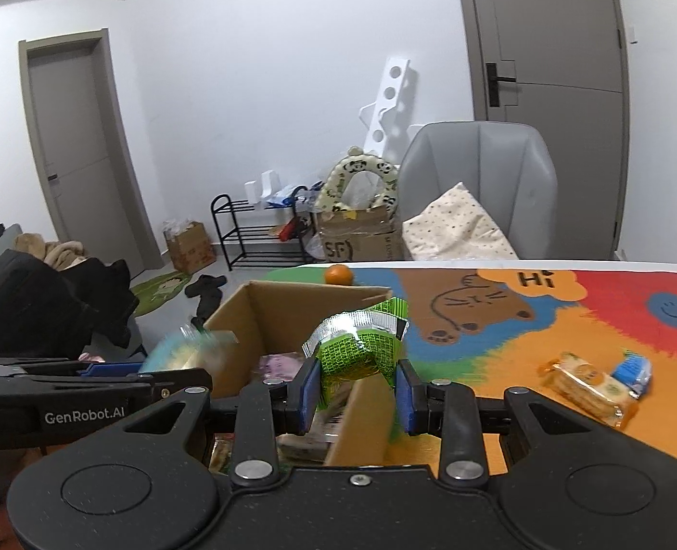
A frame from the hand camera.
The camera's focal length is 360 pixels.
farther item, the surface at (x=267, y=262) vs the surface at (x=545, y=164):
surface at (x=267, y=262)
distance camera to the surface at (x=249, y=92) (m):
1.94
camera-to-surface at (x=282, y=291) distance (m):
0.35
distance camera to the surface at (x=662, y=354) (m):
0.27
distance the surface at (x=267, y=262) to the surface at (x=662, y=354) (m):
2.29
camera-to-surface at (x=106, y=59) distance (m):
1.87
the surface at (x=294, y=166) / the surface at (x=249, y=92) distance (m):
0.55
